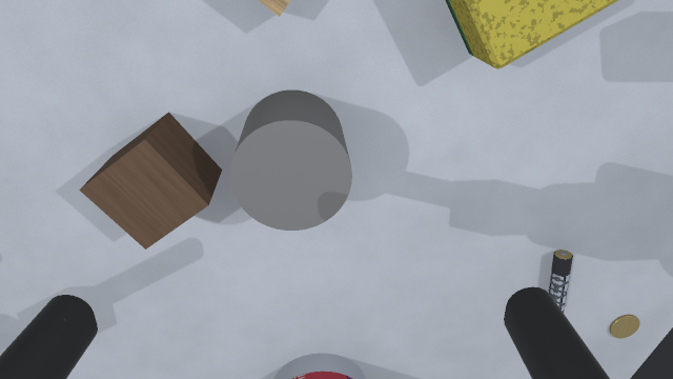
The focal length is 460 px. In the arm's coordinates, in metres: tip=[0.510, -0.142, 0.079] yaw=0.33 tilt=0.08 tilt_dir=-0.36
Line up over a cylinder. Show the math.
Cylinder: at (291, 162)
Where the gripper would land: (300, 161)
Offset right in the image ≈ -0.004 m
Offset up in the image ≈ -0.001 m
Image right, in the arm's axes = (cos(yaw), sin(yaw)) = (cos(0.33), sin(0.33)) = (0.946, 0.324)
Image up, in the arm's axes = (-sin(yaw), cos(yaw)) = (-0.324, 0.946)
Move = offset right × image right + offset up × image up = -0.004 × (0.946, 0.324) + (-0.001) × (-0.324, 0.946) = (-0.003, -0.002) m
New position = tip + move = (0.510, -0.142) + (-0.003, -0.002) = (0.507, -0.144) m
Distance to move = √((-0.003)² + (-0.002)²) = 0.004 m
Lined up already (within 0.02 m)? 0.004 < 0.02, so yes
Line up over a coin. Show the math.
Coin: at (624, 325)
Where the gripper would land: (300, 161)
Offset right in the image ≈ 0.210 m
Offset up in the image ≈ -0.148 m
Image right, in the arm's axes = (cos(yaw), sin(yaw)) = (cos(0.33), sin(0.33)) = (0.946, 0.324)
Image up, in the arm's axes = (-sin(yaw), cos(yaw)) = (-0.324, 0.946)
Move = offset right × image right + offset up × image up = 0.210 × (0.946, 0.324) + (-0.148) × (-0.324, 0.946) = (0.247, -0.072) m
New position = tip + move = (0.510, -0.142) + (0.247, -0.072) = (0.757, -0.214) m
Distance to move = √(0.247² + (-0.072)²) = 0.257 m
Lined up already (within 0.02 m)? 0.257 ≥ 0.02, so no
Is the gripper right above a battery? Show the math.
Battery: at (561, 277)
Where the gripper would land: (300, 161)
Offset right in the image ≈ 0.151 m
Offset up in the image ≈ -0.098 m
Image right, in the arm's axes = (cos(yaw), sin(yaw)) = (cos(0.33), sin(0.33)) = (0.946, 0.324)
Image up, in the arm's axes = (-sin(yaw), cos(yaw)) = (-0.324, 0.946)
Move = offset right × image right + offset up × image up = 0.151 × (0.946, 0.324) + (-0.098) × (-0.324, 0.946) = (0.175, -0.044) m
New position = tip + move = (0.510, -0.142) + (0.175, -0.044) = (0.685, -0.186) m
Distance to move = √(0.175² + (-0.044)²) = 0.180 m
Lined up (within 0.02 m)? 0.180 ≥ 0.02, so no
